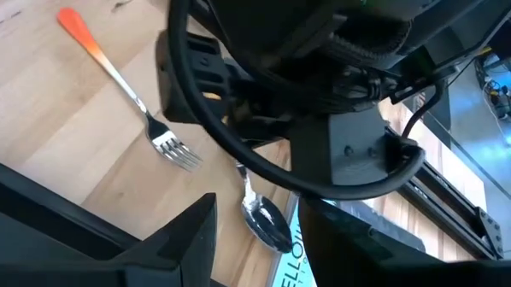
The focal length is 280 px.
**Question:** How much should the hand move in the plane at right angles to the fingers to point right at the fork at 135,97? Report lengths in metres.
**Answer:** left: 0.098 and up: 0.018

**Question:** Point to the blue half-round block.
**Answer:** No blue half-round block in view.

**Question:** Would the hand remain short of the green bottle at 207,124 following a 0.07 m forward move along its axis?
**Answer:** No green bottle in view.

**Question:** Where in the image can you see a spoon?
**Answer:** 262,219

